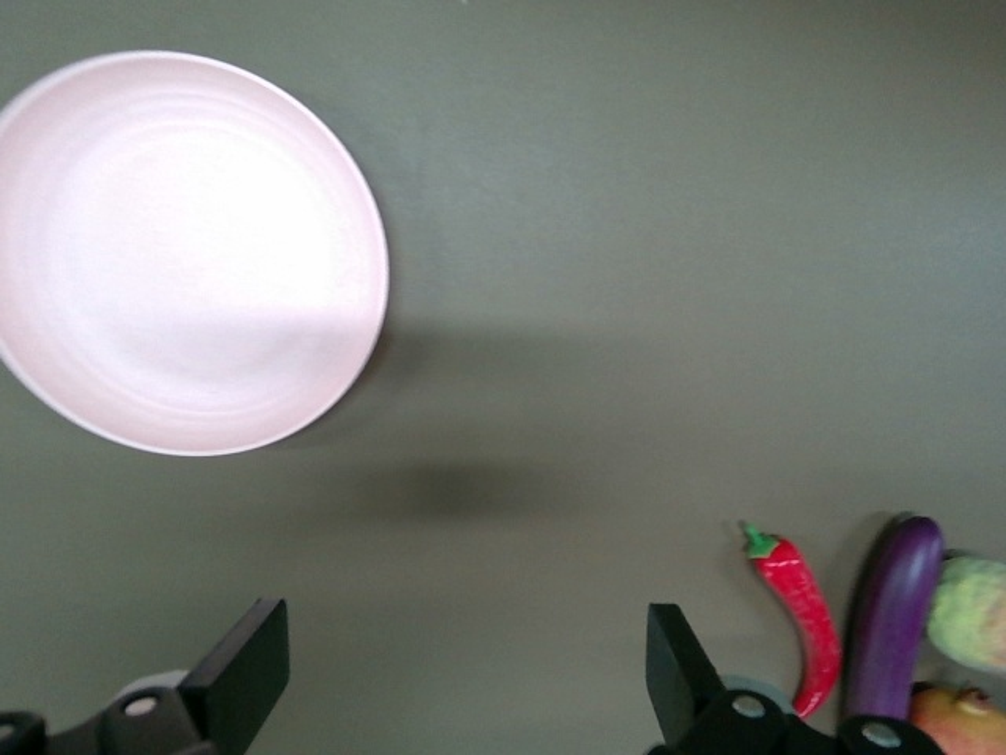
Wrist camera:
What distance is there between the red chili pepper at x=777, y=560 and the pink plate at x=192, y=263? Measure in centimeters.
around 39.2 cm

